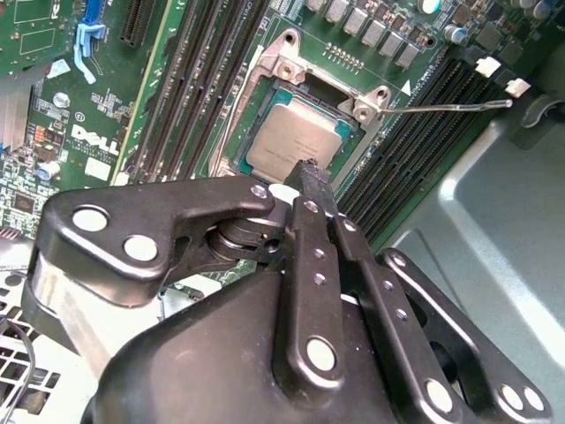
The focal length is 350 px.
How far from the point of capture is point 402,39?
0.542 ft

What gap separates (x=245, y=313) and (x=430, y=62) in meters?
0.165

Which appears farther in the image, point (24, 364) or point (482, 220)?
point (24, 364)

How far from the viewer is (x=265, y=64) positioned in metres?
0.174

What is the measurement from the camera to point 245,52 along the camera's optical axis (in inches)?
6.74

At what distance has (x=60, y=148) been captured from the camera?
0.199m

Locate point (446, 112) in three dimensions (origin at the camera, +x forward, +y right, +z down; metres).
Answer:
(0.189, 0.089, -0.053)

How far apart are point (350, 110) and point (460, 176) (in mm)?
80

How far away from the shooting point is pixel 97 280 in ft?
0.213

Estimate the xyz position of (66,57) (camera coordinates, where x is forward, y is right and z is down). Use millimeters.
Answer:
(173, -107, -76)

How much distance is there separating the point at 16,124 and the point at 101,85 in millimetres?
50

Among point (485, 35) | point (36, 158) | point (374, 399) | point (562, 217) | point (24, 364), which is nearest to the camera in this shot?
point (374, 399)

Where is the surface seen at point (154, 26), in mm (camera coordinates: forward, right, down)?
(165, -61, -87)

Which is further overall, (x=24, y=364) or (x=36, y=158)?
(x=24, y=364)

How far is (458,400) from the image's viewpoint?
0.229 feet

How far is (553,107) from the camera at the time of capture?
0.164m

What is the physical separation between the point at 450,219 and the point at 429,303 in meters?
0.104

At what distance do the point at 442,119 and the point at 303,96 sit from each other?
3.08 inches

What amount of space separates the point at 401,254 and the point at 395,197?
101 millimetres

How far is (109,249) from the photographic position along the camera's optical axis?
0.213 ft

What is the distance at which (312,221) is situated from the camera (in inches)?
4.32

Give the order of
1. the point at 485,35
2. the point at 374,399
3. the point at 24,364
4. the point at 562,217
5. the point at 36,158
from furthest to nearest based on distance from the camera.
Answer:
the point at 24,364, the point at 36,158, the point at 485,35, the point at 562,217, the point at 374,399

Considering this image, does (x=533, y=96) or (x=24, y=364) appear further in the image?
(x=24, y=364)
